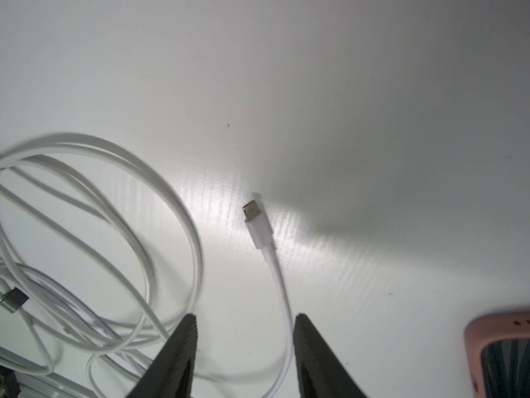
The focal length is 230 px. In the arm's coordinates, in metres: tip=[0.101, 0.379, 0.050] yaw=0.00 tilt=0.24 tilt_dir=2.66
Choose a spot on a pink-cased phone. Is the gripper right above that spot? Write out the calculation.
Pink-cased phone: pixel (486, 330)
Going straight down, the gripper lands at: (260, 265)
Offset right in the image ≈ 0.111 m
Offset up in the image ≈ -0.013 m
Image right, in the arm's axes = (cos(yaw), sin(yaw)) = (cos(0.00), sin(0.00)) = (1.000, 0.000)
Image up, in the arm's axes = (-sin(yaw), cos(yaw)) = (0.000, 1.000)
Move = offset right × image right + offset up × image up = 0.111 × (1.000, 0.000) + (-0.013) × (0.000, 1.000) = (0.111, -0.013) m
Target = tip + move = (0.101, 0.379) + (0.111, -0.013) = (0.212, 0.366) m
Distance to move = √(0.111² + (-0.013)²) = 0.112 m
Lined up (within 0.02 m)? 0.112 ≥ 0.02, so no
